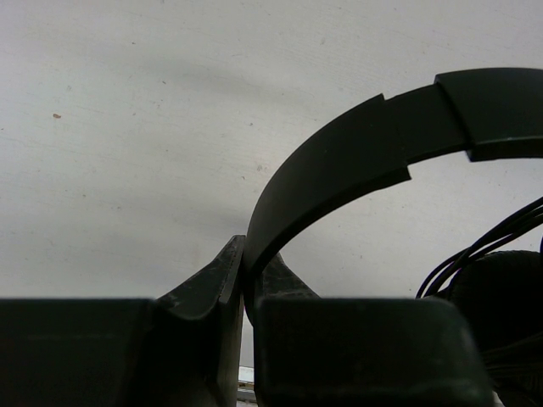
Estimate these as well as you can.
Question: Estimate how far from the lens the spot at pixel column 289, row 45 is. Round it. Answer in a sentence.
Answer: Relative to the camera, the spot at pixel column 289, row 45 sits at a depth of 35 cm.

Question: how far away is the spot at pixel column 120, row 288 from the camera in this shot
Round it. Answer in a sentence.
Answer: In this image, the depth of the spot at pixel column 120, row 288 is roughly 32 cm.

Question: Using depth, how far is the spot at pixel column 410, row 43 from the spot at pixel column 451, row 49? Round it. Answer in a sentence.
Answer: As the crow flies, the spot at pixel column 410, row 43 to the spot at pixel column 451, row 49 is 5 cm.

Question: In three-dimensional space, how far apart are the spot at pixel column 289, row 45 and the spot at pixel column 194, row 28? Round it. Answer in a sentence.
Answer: The actual distance between the spot at pixel column 289, row 45 and the spot at pixel column 194, row 28 is close to 10 cm.

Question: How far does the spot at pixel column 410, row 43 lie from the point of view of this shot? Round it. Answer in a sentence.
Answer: The spot at pixel column 410, row 43 sits 37 cm from the camera.

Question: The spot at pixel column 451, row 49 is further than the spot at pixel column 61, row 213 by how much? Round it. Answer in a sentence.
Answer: The distance from the camera to the spot at pixel column 451, row 49 exceeds that to the spot at pixel column 61, row 213 by 6 cm.

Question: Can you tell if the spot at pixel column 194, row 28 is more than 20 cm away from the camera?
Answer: Yes

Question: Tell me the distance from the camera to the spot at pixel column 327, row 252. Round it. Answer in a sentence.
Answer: The picture puts the spot at pixel column 327, row 252 at a depth of 35 cm.

